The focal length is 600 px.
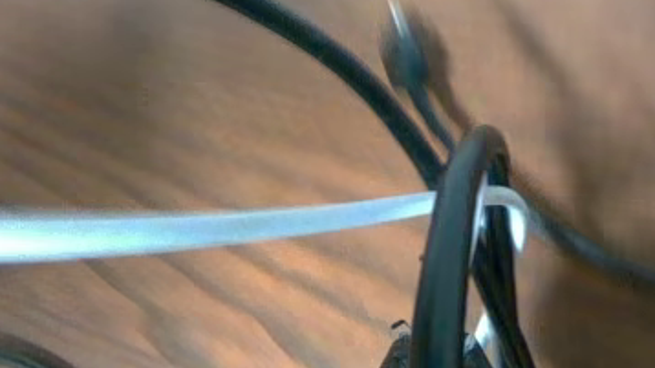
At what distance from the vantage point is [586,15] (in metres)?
0.173

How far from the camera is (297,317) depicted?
0.563ft

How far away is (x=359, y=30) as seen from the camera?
0.207 m

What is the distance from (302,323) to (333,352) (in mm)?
13

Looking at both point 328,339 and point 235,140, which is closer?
point 328,339

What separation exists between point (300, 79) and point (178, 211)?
60 mm

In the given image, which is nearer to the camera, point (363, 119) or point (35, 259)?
point (363, 119)

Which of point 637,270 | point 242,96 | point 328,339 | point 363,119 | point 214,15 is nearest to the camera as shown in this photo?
point 637,270

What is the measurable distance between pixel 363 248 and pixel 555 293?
0.182ft

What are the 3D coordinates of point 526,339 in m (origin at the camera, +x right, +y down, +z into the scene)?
(0.049, 0.039, 0.143)

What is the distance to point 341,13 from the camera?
213mm

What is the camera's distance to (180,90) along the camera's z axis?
0.228 meters

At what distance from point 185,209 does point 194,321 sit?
3.8 cm

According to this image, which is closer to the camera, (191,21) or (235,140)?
(235,140)

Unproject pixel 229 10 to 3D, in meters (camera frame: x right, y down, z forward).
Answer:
(-0.037, -0.067, 0.236)

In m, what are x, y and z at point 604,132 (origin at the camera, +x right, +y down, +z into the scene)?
(0.077, -0.014, 0.156)

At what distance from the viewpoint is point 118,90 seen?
0.793 feet

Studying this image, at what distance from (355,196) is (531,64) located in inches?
2.64

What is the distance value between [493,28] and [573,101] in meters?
0.038

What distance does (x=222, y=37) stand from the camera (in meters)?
0.232

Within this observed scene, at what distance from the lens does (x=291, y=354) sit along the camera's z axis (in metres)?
0.168

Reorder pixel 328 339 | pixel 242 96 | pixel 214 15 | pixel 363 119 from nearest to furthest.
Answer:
1. pixel 328 339
2. pixel 363 119
3. pixel 242 96
4. pixel 214 15

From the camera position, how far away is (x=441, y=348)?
73mm
